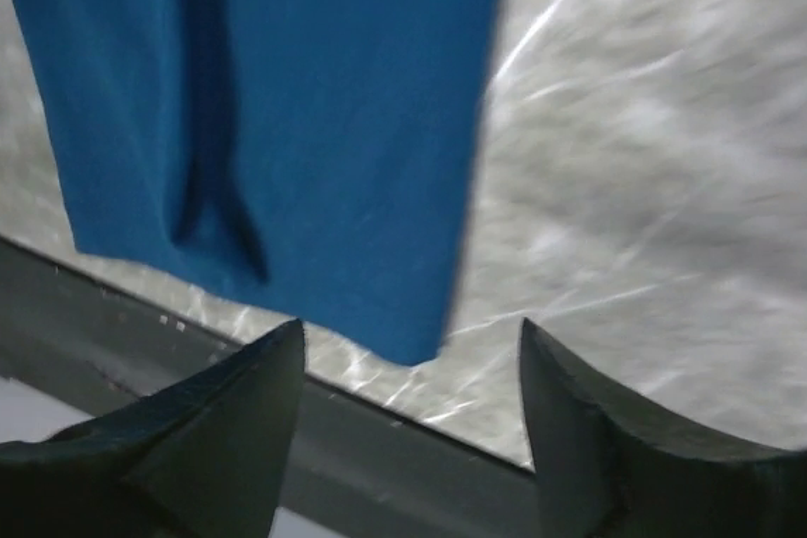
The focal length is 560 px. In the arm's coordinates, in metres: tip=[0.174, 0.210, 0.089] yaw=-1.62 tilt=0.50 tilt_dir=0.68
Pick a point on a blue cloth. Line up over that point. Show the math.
Blue cloth: at (264, 95)
Where the gripper would land: (487, 220)
Error right in the picture: about -0.087 m
Error up in the picture: about 0.044 m
Picture right, in the arm's axes = (cos(yaw), sin(yaw)) = (cos(-1.62), sin(-1.62)) = (-0.049, -0.999)
Picture up, in the arm's axes = (-sin(yaw), cos(yaw)) = (0.999, -0.049)
Move = error right * picture right + error up * picture up = -0.087 * (-0.049, -0.999) + 0.044 * (0.999, -0.049) = (0.048, 0.085) m
New position = tip + move = (0.174, 0.210) + (0.048, 0.085) = (0.222, 0.295) m
Length of the move = sqrt(0.048^2 + 0.085^2) = 0.098 m
Lined up to begin with (within 0.02 m)? 0.098 >= 0.02, so no
